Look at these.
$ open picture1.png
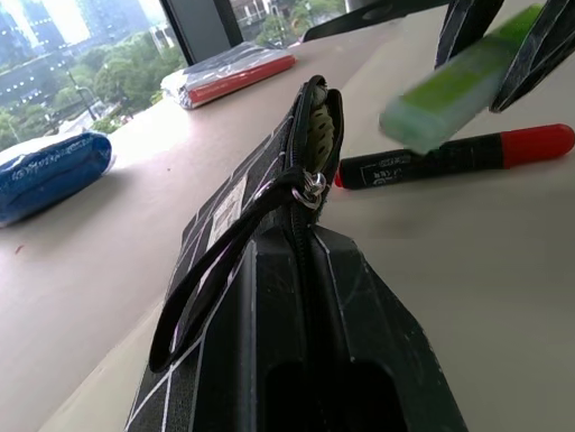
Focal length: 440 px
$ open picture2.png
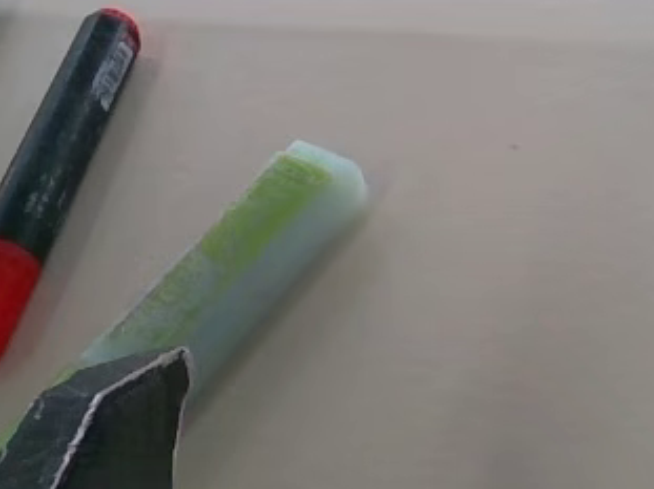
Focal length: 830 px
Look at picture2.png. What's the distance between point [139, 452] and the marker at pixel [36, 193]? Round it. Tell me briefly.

Just about 15 cm.

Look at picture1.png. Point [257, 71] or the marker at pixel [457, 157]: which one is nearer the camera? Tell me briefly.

That would be the marker at pixel [457, 157].

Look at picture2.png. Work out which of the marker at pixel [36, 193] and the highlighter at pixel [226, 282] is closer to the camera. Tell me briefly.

That would be the highlighter.

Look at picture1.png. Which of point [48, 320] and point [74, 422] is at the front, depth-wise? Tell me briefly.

Point [74, 422] is nearer the lens.

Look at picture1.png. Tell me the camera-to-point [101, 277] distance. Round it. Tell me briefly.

The camera is 28 cm from point [101, 277].

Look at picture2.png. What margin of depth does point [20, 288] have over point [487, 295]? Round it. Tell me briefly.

Just about 3 cm.

